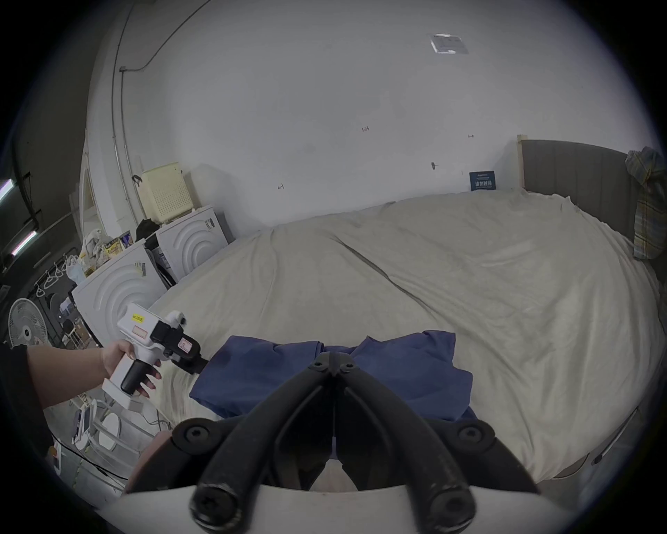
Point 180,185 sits 48.6 inches from the camera.
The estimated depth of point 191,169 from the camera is 52.9 inches.
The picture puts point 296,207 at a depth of 51.2 inches.
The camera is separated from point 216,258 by 41.1 inches.
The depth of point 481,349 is 8.5 inches.
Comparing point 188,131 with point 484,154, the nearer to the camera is point 484,154.
